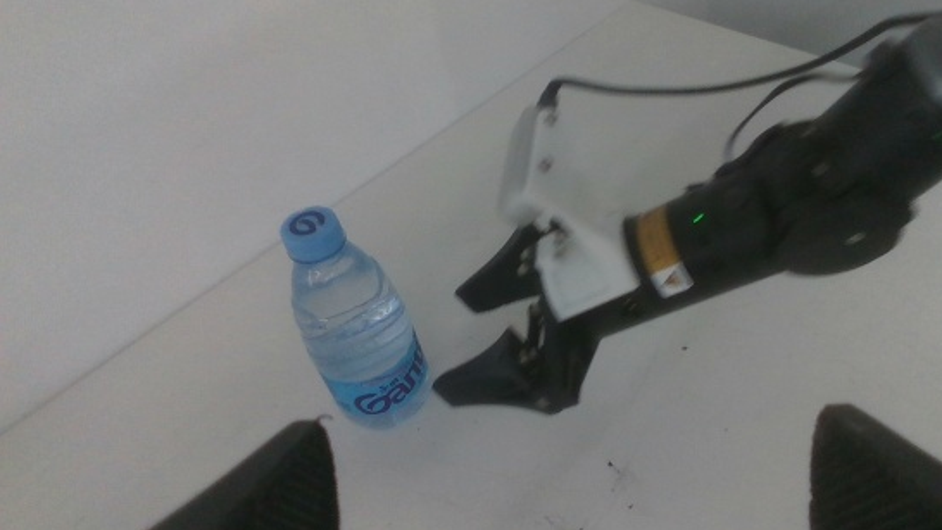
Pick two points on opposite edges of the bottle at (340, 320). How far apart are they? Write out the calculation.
True size ≈ 5.9 cm
Endpoints: (302, 336), (399, 297)
Size in the image = √((399 − 302)² + (336 − 297)²) = 105 px
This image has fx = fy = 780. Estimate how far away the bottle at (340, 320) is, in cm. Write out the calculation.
Distance from the camera = focal length × true size ÷ size in the image = 780 × 5.9 ÷ 105 = 43.8 cm
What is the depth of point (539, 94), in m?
0.786
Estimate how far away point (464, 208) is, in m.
0.684
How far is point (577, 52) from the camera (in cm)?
82.5
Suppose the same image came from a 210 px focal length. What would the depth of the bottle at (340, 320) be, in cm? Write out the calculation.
Distance from the camera = focal length × true size ÷ size in the image = 210 × 5.9 ÷ 105 = 11.8 cm
